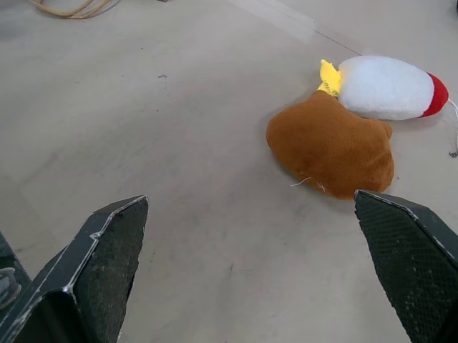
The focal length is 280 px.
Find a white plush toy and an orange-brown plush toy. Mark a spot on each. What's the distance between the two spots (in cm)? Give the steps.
White plush toy: at (382, 86), depth ≈ 24.0 cm
Orange-brown plush toy: at (333, 146), depth ≈ 19.8 cm
Offset in the image plane ≈ 8.2 cm
Depth offset = 24.0 − 19.8 = 4.2 cm
Total distance = √(offset in the image plane² + depth offset²) = √(8.2² + 4.2²) = 9.2 cm
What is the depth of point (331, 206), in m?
0.208
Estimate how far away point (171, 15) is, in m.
0.343
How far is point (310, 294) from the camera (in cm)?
17.4
